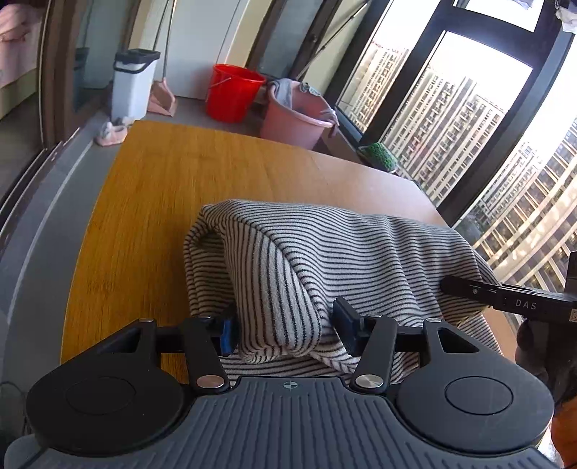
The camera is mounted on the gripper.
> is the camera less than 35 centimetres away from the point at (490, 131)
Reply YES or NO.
NO
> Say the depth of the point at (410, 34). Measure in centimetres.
114.9 centimetres
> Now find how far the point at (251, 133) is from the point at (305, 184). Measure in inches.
54.8 inches
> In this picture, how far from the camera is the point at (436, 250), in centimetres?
25.1 centimetres
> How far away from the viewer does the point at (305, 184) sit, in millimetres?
338 millimetres
